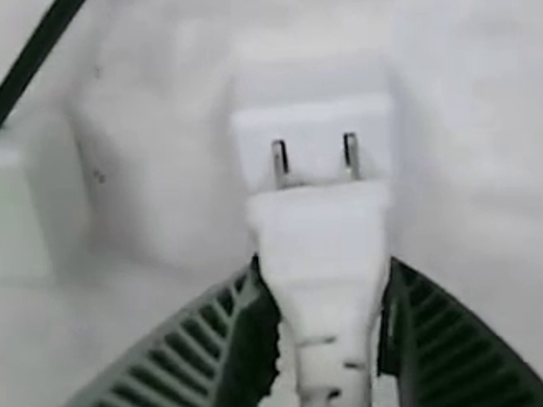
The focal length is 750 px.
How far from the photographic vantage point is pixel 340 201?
0.397 ft

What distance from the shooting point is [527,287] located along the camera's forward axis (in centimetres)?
14.8

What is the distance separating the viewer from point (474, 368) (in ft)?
0.34

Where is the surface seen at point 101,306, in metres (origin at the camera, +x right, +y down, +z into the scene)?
(-0.035, 0.021, 0.161)

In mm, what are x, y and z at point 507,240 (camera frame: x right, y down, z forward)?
(46, 7, 144)

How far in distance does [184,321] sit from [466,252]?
0.06 metres

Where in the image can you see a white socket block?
(313,93)

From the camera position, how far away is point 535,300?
15.0 centimetres

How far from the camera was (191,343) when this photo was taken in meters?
0.11

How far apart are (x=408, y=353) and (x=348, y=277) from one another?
0.056ft

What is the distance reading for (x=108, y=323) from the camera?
0.537 feet

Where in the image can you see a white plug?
(323, 225)

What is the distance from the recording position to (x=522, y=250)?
0.474 ft

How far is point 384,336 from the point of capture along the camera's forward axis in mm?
120
